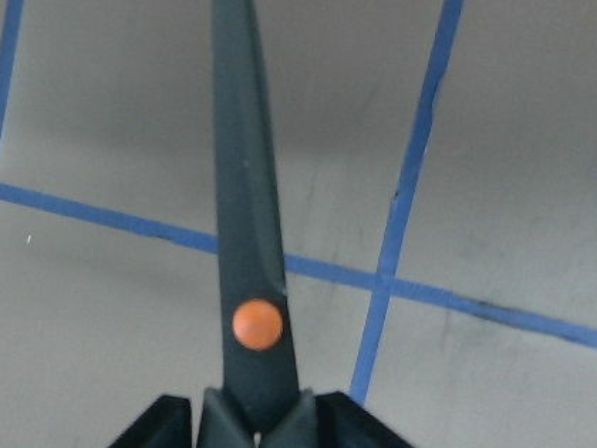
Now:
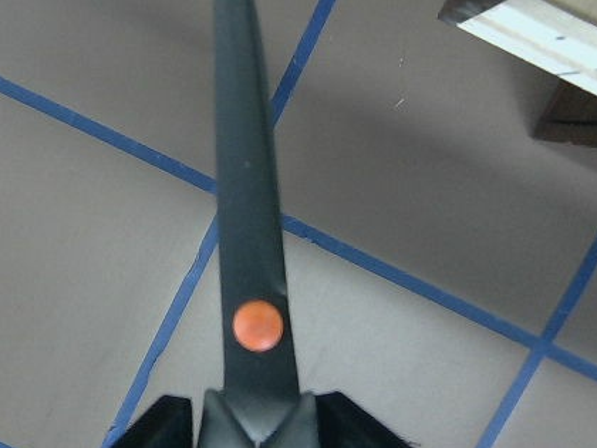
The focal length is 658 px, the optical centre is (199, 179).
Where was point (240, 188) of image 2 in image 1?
moved
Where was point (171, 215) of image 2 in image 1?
out of view
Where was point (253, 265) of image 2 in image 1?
moved
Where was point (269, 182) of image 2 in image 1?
moved
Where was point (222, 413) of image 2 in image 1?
moved
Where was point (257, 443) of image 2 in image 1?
moved
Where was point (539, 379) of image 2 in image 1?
out of view
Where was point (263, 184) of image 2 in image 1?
moved
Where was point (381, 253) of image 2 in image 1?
out of view
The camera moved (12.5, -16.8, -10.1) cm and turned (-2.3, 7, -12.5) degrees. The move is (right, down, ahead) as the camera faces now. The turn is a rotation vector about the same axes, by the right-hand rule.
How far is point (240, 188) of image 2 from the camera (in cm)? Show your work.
Match in image 1: it moved, so can't triangulate
Depth ≈ 16.4 cm
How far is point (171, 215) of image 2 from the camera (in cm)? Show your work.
Match in image 1: out of view, so can't triangulate
Depth ≈ 45.5 cm
